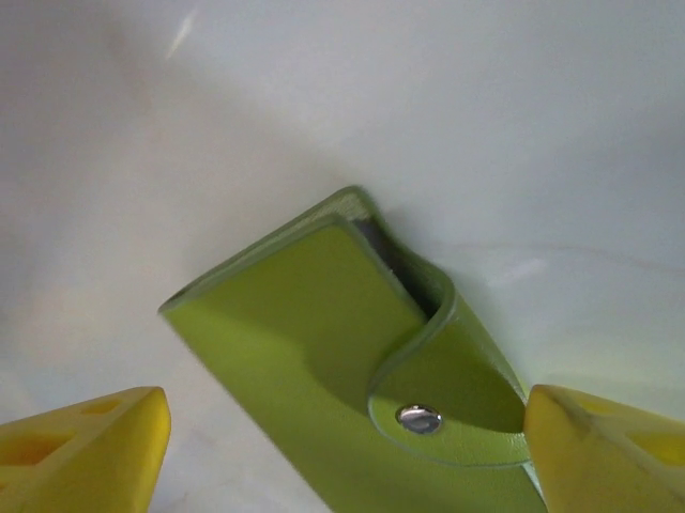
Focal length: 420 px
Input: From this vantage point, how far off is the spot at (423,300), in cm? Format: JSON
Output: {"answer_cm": 9}
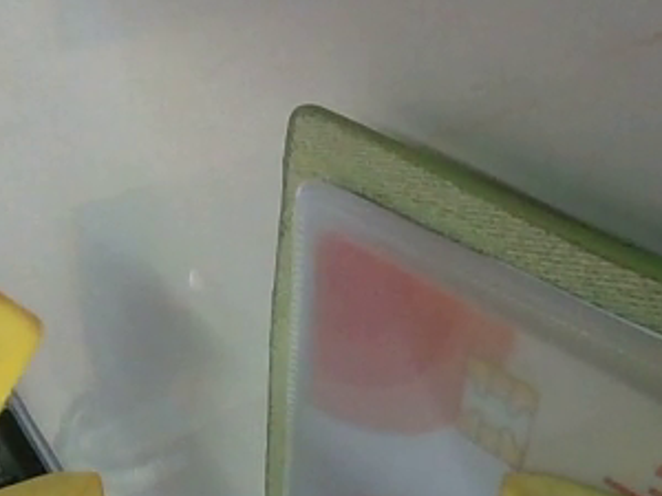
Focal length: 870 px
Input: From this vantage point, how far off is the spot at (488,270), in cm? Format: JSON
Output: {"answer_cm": 9}
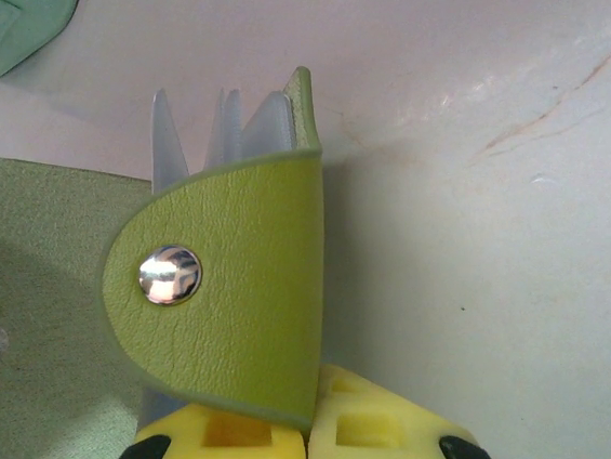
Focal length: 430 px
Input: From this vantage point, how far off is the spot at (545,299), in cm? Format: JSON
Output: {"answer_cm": 9}
